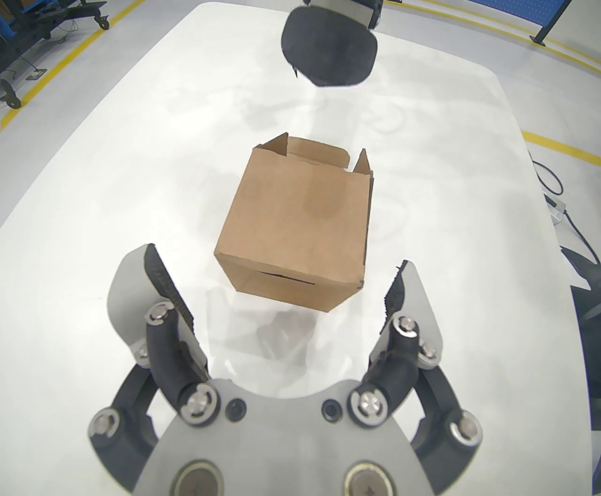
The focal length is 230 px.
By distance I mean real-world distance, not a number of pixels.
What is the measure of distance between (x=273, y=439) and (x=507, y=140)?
1.535 feet

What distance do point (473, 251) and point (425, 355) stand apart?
0.693 ft

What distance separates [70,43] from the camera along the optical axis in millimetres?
1450

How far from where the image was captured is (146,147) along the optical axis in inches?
9.75

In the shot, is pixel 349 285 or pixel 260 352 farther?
pixel 260 352

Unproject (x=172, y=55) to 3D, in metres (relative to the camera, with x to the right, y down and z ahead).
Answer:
(-0.177, -0.302, 0.325)

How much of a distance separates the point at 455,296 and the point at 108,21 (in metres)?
2.737

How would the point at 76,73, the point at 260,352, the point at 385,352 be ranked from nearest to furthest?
the point at 385,352, the point at 260,352, the point at 76,73

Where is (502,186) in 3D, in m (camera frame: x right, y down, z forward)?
(0.272, -0.083, 0.268)

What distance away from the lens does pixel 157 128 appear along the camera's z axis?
26.1cm

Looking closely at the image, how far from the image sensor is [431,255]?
21.8 cm

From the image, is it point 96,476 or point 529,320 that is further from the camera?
point 529,320

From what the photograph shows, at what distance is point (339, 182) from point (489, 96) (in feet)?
1.432

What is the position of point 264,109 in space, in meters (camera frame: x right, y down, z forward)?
(-0.029, -0.184, 0.287)

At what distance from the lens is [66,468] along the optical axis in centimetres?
12.6

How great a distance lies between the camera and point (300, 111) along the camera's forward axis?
11.41 inches

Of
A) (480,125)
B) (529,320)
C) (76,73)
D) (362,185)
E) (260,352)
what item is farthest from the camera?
(76,73)

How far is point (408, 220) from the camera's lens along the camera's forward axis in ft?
0.768

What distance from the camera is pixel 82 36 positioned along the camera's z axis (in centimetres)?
149.4

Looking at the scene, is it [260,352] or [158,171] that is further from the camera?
[158,171]

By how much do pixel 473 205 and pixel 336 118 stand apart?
0.648 ft

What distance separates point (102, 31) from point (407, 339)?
2690 millimetres

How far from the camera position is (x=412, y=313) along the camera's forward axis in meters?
0.089
